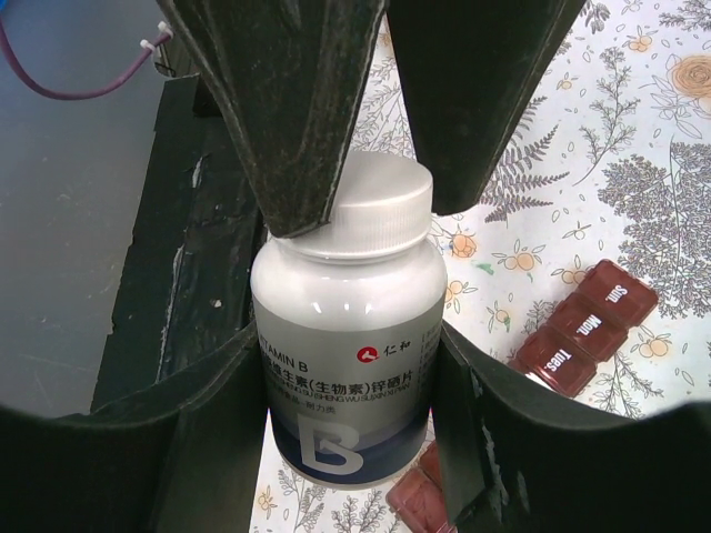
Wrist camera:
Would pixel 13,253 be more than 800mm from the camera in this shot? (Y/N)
N

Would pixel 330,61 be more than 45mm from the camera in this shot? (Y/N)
Y

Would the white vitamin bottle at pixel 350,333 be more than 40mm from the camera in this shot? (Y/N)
Y

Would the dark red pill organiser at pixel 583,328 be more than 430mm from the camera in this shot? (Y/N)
N

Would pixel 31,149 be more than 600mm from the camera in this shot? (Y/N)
N

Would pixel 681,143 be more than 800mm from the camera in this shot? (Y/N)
N

